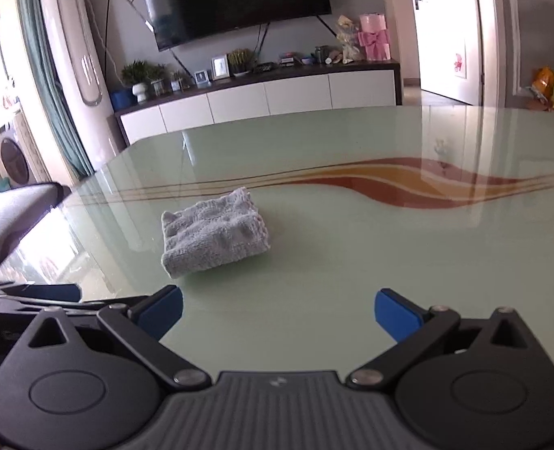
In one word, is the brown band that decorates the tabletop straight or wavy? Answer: Wavy
How far is the towel near (212, 237) from me, looking through this camera (cm)? Answer: 28 cm
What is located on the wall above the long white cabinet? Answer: A dark screen is on the wall above the cabinet.
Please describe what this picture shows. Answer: A folded grey cloth lies on a glossy, pale green table in front of a black gripper, with a long white cabinet and a dark screen in the background.
What is the depth value of the spot at pixel (358, 285) (cm)? Answer: 25 cm
I want the one farther from the camera, the spot at pixel (378, 66) or the long white TV cabinet near (261, 99). Answer: the long white TV cabinet near (261, 99)
